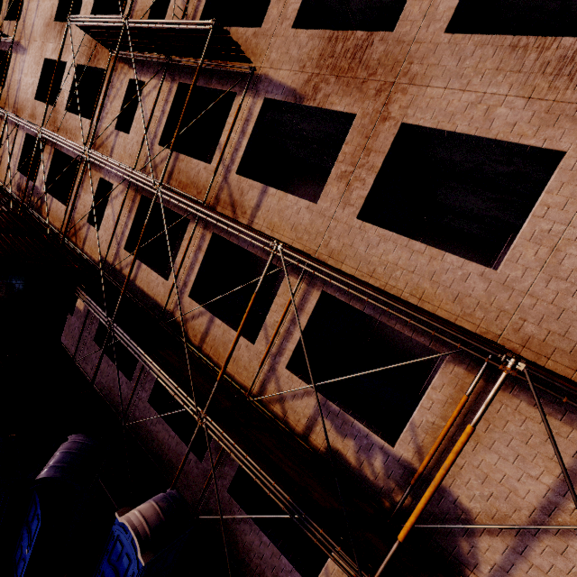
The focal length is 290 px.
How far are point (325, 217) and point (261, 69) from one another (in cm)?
488

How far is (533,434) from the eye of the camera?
486 centimetres

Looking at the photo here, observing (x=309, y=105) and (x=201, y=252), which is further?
(x=201, y=252)

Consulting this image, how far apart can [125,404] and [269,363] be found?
6.47 metres

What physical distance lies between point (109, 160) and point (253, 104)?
4561 millimetres

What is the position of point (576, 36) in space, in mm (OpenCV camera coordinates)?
(7477, -6541, 7488)

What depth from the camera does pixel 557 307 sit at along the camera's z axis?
4.79 metres

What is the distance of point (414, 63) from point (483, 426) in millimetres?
7372

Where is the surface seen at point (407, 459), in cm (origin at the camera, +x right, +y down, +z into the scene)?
(239, 342, 578)

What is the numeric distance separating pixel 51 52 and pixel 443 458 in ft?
77.8

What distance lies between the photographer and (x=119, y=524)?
573 cm

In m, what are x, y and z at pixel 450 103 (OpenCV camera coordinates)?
(3.22, -3.69, 5.74)

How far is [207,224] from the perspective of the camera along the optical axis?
8.84 meters

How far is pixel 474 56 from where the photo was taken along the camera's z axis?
5.57 metres

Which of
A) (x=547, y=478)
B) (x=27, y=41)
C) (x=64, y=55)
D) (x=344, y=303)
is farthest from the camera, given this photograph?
(x=27, y=41)

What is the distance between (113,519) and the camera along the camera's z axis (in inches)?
298

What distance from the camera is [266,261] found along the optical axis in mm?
17375

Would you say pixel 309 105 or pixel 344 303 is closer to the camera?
pixel 309 105

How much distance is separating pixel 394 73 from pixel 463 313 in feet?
17.5

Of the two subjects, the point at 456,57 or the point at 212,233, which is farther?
the point at 212,233

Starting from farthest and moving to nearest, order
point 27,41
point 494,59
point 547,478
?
point 27,41 > point 494,59 > point 547,478

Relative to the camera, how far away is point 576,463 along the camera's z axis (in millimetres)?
4586

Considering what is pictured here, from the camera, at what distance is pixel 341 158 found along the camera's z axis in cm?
681
